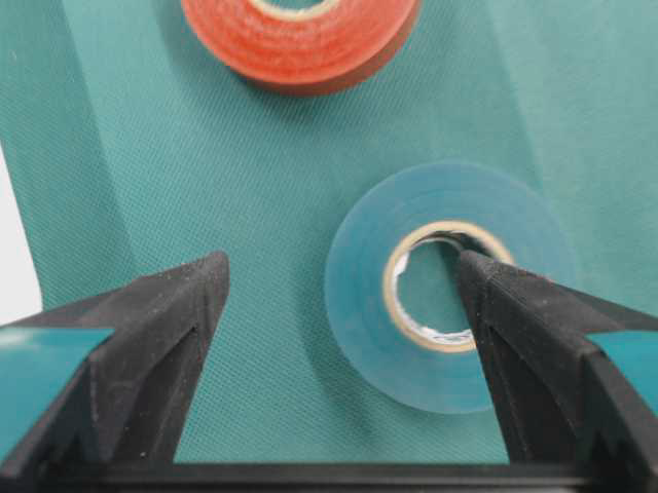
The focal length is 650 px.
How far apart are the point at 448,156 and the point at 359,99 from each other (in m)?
0.033

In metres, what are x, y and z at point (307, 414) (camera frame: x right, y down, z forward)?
(-0.003, 0.054, 0.205)

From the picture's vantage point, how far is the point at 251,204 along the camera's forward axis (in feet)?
0.683

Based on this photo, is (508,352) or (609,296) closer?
(508,352)

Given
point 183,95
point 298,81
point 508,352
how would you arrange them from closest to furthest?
point 508,352 < point 298,81 < point 183,95

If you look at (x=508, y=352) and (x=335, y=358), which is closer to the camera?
(x=508, y=352)

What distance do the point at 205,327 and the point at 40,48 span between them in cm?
12.6

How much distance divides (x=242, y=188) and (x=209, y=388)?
0.213 feet

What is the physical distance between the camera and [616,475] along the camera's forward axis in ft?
0.273

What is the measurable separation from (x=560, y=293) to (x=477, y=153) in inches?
3.34

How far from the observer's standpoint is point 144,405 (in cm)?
13.1

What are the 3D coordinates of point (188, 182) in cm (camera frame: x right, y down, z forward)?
(-4.2, -1.9, 21.1)

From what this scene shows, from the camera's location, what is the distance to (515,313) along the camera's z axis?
0.400 ft

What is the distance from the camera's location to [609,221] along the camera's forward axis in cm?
19.5

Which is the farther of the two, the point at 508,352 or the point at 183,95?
the point at 183,95

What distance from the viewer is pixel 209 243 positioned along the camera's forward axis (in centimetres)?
20.9

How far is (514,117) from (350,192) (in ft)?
0.180

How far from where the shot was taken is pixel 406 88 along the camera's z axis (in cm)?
20.3

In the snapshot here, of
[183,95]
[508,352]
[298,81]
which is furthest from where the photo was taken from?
[183,95]

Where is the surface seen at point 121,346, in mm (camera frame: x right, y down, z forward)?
(-32, 17, 105)

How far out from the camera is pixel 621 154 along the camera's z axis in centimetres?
19.5

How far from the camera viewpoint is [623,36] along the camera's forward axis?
195 millimetres

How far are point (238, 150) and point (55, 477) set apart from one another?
0.137m
